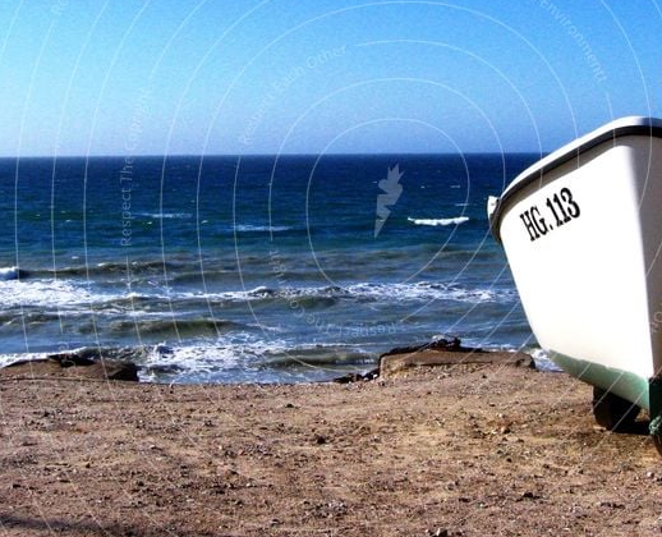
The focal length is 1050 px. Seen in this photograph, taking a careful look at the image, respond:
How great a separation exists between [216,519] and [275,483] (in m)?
0.95

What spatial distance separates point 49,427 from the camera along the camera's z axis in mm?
9483

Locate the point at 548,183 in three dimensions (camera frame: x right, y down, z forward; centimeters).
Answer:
(173, -67, 825)

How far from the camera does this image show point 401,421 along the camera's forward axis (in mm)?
9997

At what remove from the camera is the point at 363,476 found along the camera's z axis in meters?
7.81

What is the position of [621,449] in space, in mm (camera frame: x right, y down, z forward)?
(2392, 1489, 8607)

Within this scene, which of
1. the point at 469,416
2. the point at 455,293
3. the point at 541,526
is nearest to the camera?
the point at 541,526

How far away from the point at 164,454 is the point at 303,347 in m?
12.5

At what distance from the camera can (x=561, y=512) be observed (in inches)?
270

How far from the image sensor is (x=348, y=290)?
29706mm

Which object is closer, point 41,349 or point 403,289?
point 41,349

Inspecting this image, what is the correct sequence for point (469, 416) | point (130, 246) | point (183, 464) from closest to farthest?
point (183, 464), point (469, 416), point (130, 246)

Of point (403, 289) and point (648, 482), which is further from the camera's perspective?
point (403, 289)

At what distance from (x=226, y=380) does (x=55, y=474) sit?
962 cm

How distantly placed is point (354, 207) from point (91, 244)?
2234 centimetres

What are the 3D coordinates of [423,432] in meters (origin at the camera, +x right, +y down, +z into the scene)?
(0.83, 1.46, 9.41)

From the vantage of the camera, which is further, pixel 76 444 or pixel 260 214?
pixel 260 214

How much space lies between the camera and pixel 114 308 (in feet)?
88.8

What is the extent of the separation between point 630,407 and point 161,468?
413 centimetres

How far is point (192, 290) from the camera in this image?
30.2 meters

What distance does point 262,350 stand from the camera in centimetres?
2045

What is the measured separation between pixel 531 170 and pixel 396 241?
3603cm

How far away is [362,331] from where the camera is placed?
75.2ft
